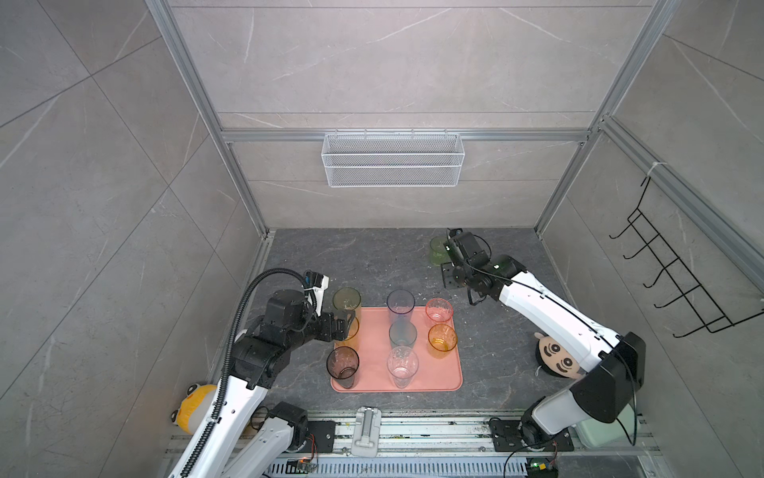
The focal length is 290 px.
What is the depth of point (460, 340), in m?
0.924
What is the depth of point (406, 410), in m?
0.811
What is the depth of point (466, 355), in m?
0.888
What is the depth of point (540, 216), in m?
1.232
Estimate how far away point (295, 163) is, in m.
1.039
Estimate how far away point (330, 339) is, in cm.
61.7
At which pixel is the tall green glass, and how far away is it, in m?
(349, 298), 0.883 m
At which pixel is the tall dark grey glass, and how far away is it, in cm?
(342, 367), 83.3 cm
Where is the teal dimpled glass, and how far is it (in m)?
(402, 333), 0.884 m
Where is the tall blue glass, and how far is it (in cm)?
(401, 302), 88.0 cm
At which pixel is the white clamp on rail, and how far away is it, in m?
(365, 443), 0.719 m
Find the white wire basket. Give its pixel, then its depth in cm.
(377, 165), 95.7 cm
